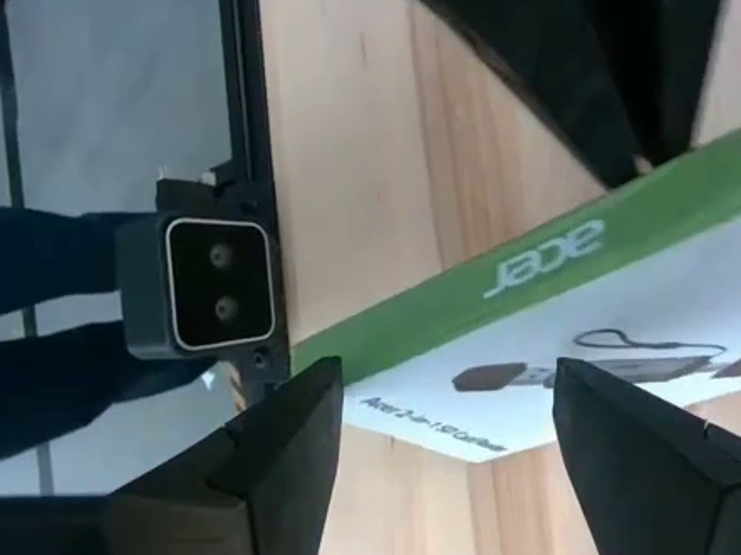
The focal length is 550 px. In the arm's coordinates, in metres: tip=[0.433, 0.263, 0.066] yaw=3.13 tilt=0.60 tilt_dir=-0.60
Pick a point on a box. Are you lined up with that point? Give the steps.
Box: at (629, 280)
Spot straight below the gripper: (459, 388)
Offset right in the image: about 0.033 m
Offset up in the image: about 0.022 m
Image right, in the arm's axes = (cos(yaw), sin(yaw)) = (cos(3.13), sin(3.13)) = (-1.000, 0.012)
Image up, in the arm's axes = (-sin(yaw), cos(yaw)) = (-0.012, -1.000)
Move = offset right * image right + offset up * image up = 0.033 * (-1.000, 0.012) + 0.022 * (-0.012, -1.000) = (-0.033, -0.022) m
New position = tip + move = (0.433, 0.263) + (-0.033, -0.022) = (0.400, 0.241) m
Distance to move = sqrt((-0.033)^2 + (-0.022)^2) = 0.040 m
Lined up (within 0.02 m)? 0.040 >= 0.02, so no
